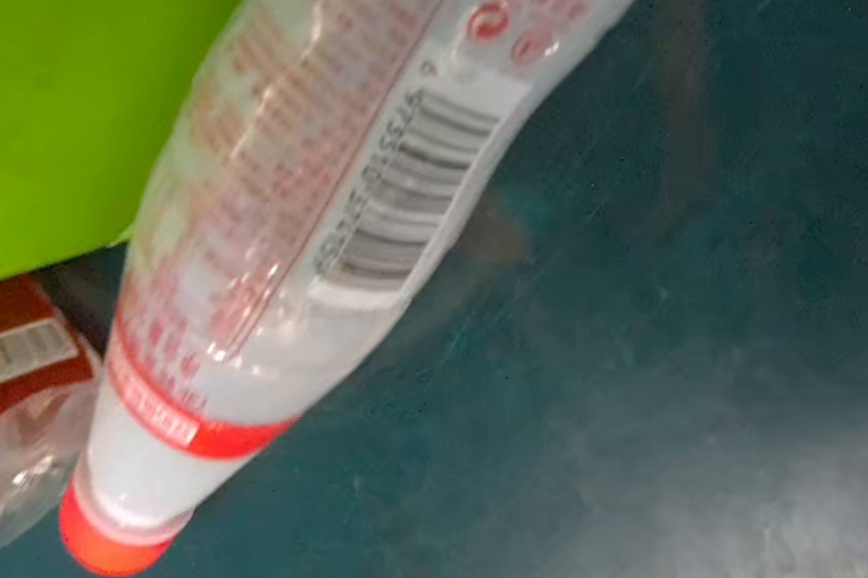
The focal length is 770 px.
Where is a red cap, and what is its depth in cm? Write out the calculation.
Location: (114, 552)
Endpoints: (63, 499), (148, 567)
Span in pixels = sqrt((148 - 63)^2 + (567 - 499)^2) = 109 px
Physical span ≈ 2.5 cm
Depth = focal length * physical span / span in pixels = 770 * 2.5 / 109 = 17.7 cm
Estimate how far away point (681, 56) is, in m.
0.14
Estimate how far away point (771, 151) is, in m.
0.14
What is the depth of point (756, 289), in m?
0.14
